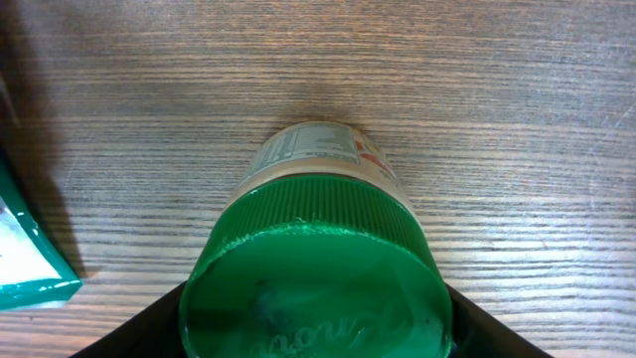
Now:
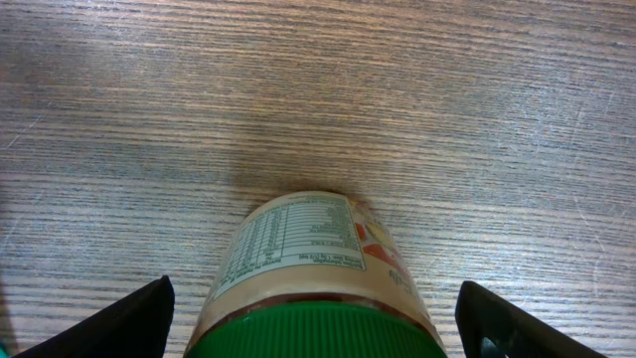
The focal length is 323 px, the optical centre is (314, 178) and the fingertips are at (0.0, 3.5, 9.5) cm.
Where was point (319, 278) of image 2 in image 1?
[320, 164]
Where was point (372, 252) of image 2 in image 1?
[366, 157]
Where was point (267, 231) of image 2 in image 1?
[281, 143]
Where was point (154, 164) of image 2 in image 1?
[183, 100]
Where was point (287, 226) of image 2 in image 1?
[297, 139]
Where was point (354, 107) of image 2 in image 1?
[353, 35]
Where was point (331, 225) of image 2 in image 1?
[334, 139]
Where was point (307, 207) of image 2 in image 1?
[315, 129]
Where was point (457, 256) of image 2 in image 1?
[457, 173]
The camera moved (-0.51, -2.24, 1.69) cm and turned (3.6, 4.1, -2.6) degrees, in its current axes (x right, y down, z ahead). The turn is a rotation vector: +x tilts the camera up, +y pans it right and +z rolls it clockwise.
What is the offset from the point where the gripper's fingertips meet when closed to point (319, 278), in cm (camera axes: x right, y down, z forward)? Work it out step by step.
In image 1: (320, 164)
Lens distortion: small
Without the rotation = (320, 164) rotated by (-3.6, -4.1, 2.6) degrees = (297, 184)
Shift in y = 184 - 278 = -94 px
Pixels from centre = 184 - 178 = 6 px
Depth = (focal length * move down - pixels from centre * move ahead) / shift = (323 * (-2.24) - 6 * 1.69) / (-94) = (-723.52 - 10.14) / (-94) = -733.66 / (-94) = 7.8 cm
Right of the camera = (x - centre x) * depth / focal length = (319 - 314) * 7.8 / 323 = 0.1 cm
Down from the camera = (y - centre y) * depth / focal length = (278 - 178) * 7.8 / 323 = 2.4 cm
Offset = (right, down, depth) - fingertips = (0.1, 2.4, 7.8) - (0.0, 3.5, 9.5) = (0.1, -1.1, -1.7) cm
If I closed now, would that point be between the fingertips? maybe
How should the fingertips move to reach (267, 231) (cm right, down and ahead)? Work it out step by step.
In image 1: (281, 143)
Lens distortion: small
Without the rotation = (281, 143) rotated by (-3.6, -4.1, 2.6) degrees = (259, 161)
Shift in y = 161 - 231 = -70 px
Pixels from centre = 161 - 178 = -17 px
Depth = (focal length * move down - pixels from centre * move ahead) / shift = (323 * (-2.24) - (-17) * 1.69) / (-70) = (-723.52 - (-28.73)) / (-70) = -694.79 / (-70) = 9.9 cm
Right of the camera = (x - centre x) * depth / focal length = (267 - 314) * 9.9 / 323 = -1.4 cm
Down from the camera = (y - centre y) * depth / focal length = (231 - 178) * 9.9 / 323 = 1.6 cm
Offset = (right, down, depth) - fingertips = (-1.4, 1.6, 9.9) - (0.0, 3.5, 9.5) = (-1.4, -1.9, 0.4) cm
If I closed now, would that point be between the fingertips? maybe
